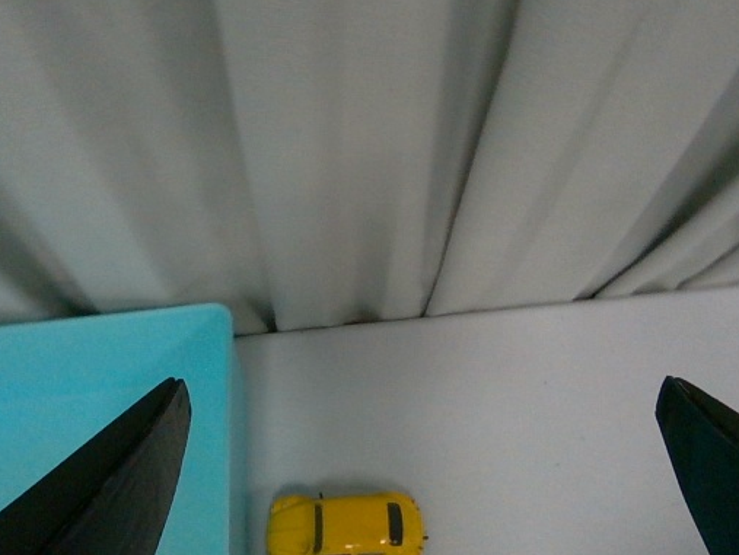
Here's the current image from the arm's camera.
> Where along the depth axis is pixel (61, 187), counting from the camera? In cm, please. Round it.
Approx. 29 cm
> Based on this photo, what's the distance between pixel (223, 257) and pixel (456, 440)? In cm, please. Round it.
Approx. 22 cm
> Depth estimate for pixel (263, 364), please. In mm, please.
Approx. 473 mm
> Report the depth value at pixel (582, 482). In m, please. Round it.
Approx. 0.43 m
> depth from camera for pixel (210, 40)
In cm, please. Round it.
Approx. 25 cm
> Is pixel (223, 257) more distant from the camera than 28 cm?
Yep
